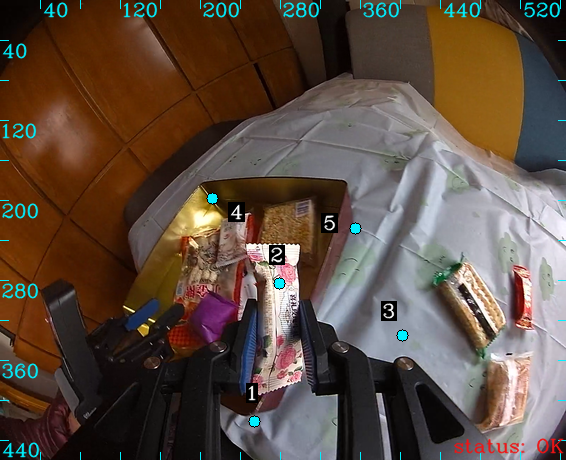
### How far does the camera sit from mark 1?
I'd estimate 17.9 centimeters.

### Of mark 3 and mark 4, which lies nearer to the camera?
Looks like mark 3.

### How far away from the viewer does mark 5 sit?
26.4 centimeters from the camera.

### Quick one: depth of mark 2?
The depth is 11.1 centimeters.

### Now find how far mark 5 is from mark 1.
I get 26.1 centimeters.

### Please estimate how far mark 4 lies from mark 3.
About 38.7 centimeters, straight-line.

